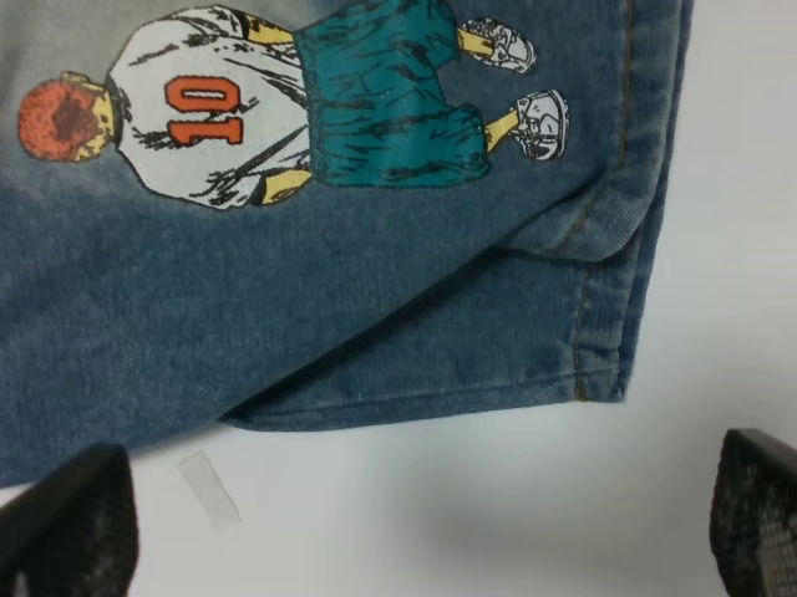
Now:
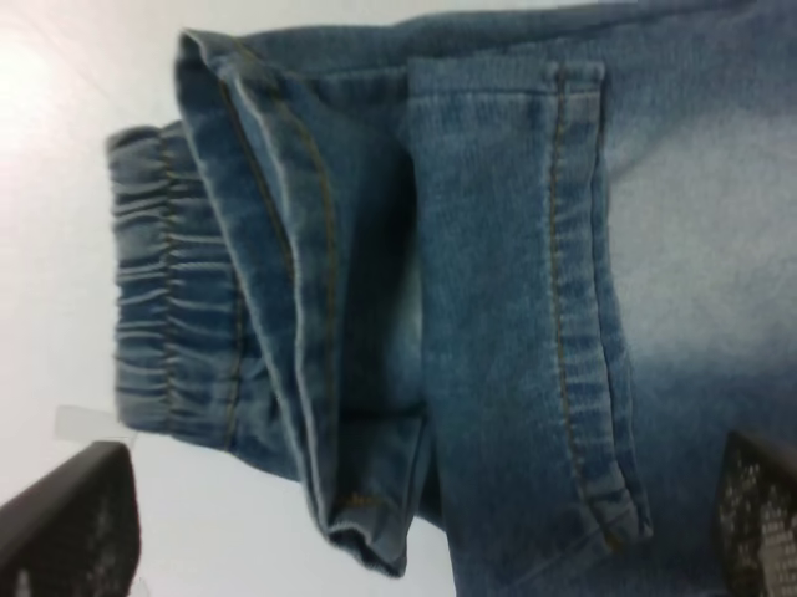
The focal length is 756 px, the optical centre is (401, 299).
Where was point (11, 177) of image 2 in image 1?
out of view
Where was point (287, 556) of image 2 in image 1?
out of view
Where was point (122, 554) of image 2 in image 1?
on the gripper
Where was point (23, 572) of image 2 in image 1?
on the gripper
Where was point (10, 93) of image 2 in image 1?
out of view
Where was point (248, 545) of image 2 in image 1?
out of view
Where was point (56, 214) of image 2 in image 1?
out of view
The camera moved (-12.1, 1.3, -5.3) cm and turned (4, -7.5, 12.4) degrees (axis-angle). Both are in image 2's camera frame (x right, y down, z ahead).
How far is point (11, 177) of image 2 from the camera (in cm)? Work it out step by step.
Same point in image 1: out of view, so can't triangulate
Depth ≈ 28.3 cm
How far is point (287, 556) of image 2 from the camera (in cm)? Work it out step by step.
Same point in image 1: out of view, so can't triangulate
Depth ≈ 31.7 cm
